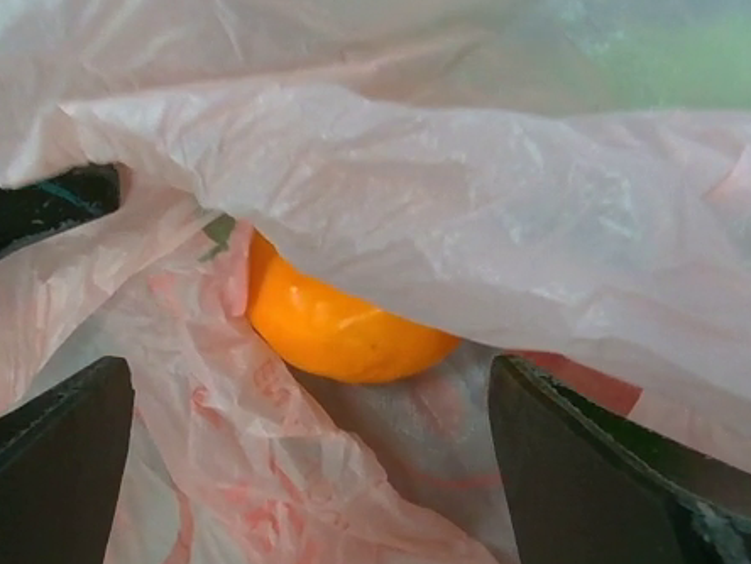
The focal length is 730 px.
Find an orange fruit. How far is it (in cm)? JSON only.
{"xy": [347, 342], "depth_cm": 19.2}
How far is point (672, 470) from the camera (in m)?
0.087
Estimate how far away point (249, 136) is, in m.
0.143
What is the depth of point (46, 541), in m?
0.102
